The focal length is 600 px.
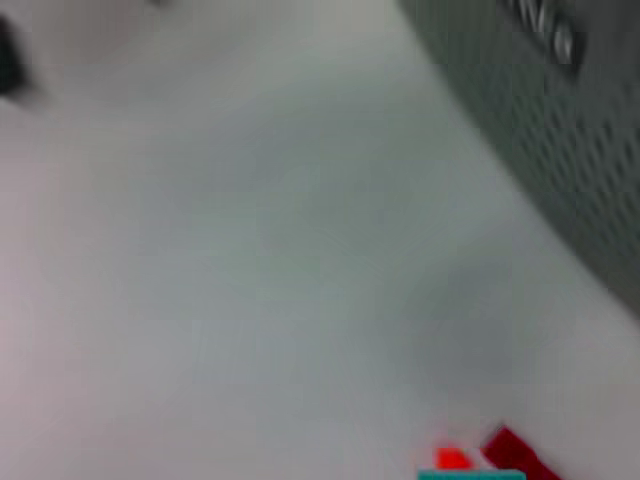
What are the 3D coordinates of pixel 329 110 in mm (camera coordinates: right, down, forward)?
(2, -76, 347)

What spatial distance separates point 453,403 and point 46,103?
30.1 centimetres

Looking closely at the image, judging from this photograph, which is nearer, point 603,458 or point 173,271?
point 603,458

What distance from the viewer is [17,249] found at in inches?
13.75

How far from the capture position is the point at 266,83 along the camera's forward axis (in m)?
0.360

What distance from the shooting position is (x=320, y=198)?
33.0cm

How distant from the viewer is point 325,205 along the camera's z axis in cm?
32.8

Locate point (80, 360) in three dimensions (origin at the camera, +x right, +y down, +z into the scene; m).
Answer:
(-0.129, 0.062, 0.320)

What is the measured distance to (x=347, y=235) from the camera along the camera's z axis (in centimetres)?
32.0

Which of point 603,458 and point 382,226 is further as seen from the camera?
point 382,226

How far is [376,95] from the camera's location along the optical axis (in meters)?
0.346

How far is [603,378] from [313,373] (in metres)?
0.133

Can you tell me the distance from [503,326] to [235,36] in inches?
9.21

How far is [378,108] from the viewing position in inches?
13.50

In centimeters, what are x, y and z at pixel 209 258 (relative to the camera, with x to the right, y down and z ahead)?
(-6.3, 0.9, 32.8)

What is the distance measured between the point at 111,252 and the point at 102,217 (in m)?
0.023

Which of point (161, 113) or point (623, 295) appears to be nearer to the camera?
point (623, 295)

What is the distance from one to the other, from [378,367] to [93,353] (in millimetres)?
150

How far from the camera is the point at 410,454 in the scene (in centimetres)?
27.7

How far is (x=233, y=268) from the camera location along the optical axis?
324 mm

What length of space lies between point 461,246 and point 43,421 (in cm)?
23.1
